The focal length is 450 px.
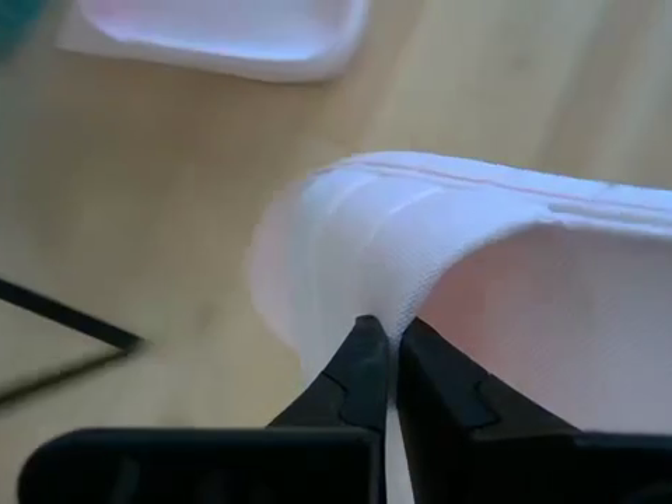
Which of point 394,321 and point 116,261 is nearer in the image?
point 394,321

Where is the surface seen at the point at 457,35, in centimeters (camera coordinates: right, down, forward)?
(7.0, -12.5, 26.2)

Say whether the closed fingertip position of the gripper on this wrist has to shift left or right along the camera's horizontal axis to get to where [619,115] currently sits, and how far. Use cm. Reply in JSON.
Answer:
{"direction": "right", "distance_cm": 15.2}

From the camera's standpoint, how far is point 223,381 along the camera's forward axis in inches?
10.37

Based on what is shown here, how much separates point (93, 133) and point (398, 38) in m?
0.188

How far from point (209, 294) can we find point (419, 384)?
211mm

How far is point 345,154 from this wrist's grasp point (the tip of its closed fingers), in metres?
0.171

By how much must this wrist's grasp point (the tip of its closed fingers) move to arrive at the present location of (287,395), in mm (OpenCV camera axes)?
(-38, 63, 153)

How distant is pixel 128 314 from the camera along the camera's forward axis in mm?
266

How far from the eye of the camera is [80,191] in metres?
0.268

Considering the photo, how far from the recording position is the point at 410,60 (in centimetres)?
26.2

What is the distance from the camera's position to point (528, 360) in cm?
14.1

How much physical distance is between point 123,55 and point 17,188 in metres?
0.102

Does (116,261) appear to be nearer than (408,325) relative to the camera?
No

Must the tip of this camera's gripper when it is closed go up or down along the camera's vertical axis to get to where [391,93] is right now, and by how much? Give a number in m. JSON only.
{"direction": "up", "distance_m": 0.112}

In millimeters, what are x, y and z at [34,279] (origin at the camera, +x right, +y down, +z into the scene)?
(-181, 16, 269)

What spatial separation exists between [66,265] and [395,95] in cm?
21.8

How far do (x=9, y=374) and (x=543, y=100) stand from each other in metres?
0.355

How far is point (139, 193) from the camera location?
0.267m

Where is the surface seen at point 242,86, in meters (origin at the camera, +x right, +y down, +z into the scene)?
(-0.055, -0.097, 0.266)

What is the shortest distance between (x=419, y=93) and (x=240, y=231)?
13.1 centimetres

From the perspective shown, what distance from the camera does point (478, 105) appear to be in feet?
0.855

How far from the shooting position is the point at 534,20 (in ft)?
0.854

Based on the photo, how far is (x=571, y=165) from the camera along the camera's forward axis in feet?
0.849

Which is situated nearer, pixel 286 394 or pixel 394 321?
pixel 394 321
